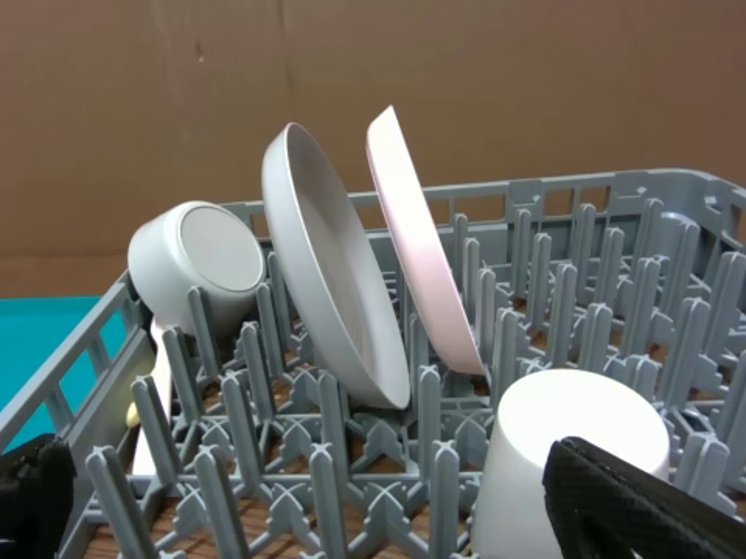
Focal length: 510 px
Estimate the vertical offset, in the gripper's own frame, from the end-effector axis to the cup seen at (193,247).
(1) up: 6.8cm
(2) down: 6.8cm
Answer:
(2)
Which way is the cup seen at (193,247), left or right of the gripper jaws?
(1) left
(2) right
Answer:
(1)
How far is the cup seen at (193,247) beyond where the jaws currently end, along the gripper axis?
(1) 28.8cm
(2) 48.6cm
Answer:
(1)
